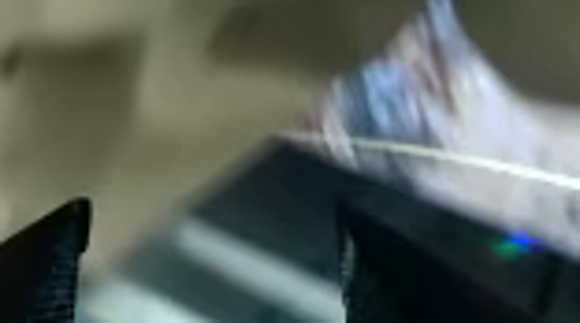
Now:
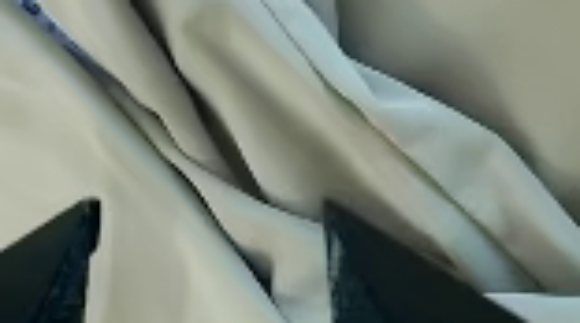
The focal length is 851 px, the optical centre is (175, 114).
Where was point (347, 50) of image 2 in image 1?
out of view
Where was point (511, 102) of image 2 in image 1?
out of view
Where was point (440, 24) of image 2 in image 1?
out of view
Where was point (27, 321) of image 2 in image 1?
on the gripper
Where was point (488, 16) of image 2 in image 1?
out of view
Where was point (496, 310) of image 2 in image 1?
on the gripper
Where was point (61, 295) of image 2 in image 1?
on the gripper
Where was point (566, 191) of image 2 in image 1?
out of view
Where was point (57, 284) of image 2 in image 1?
on the gripper
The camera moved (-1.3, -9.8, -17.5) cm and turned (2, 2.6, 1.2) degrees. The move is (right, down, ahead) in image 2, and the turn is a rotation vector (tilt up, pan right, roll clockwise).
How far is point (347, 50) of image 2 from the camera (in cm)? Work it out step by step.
Match in image 1: out of view, so can't triangulate
Depth by eye ≈ 28.0 cm
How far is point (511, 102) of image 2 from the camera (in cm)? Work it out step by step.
Match in image 1: out of view, so can't triangulate
Depth by eye ≈ 25.5 cm
